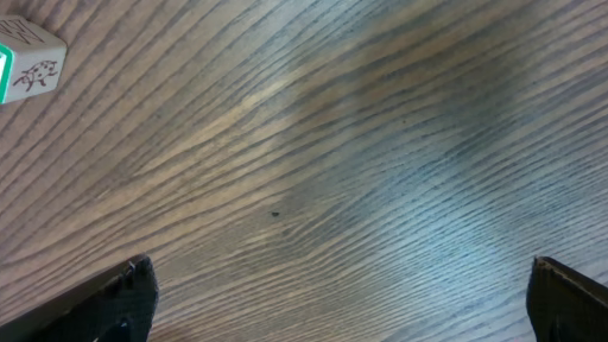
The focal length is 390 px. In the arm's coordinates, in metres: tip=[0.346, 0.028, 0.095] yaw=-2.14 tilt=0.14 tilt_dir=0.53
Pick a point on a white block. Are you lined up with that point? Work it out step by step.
White block: at (14, 54)
Going straight down, the gripper lands at: (367, 132)
Offset right in the picture ≈ -0.159 m
Offset up in the picture ≈ 0.039 m
Picture right, in the arm's axes = (cos(yaw), sin(yaw)) = (cos(-2.14), sin(-2.14)) = (-0.539, -0.842)
Picture up, in the arm's axes = (-sin(yaw), cos(yaw)) = (0.842, -0.539)
Move = offset right × picture right + offset up × picture up = -0.159 × (-0.539, -0.842) + 0.039 × (0.842, -0.539) = (0.119, 0.113) m
Goal = tip + move = (0.346, 0.028) + (0.119, 0.113) = (0.465, 0.141) m
Length of the move = √(0.119² + 0.113²) = 0.164 m
Lined up (within 0.02 m)? 0.164 ≥ 0.02, so no
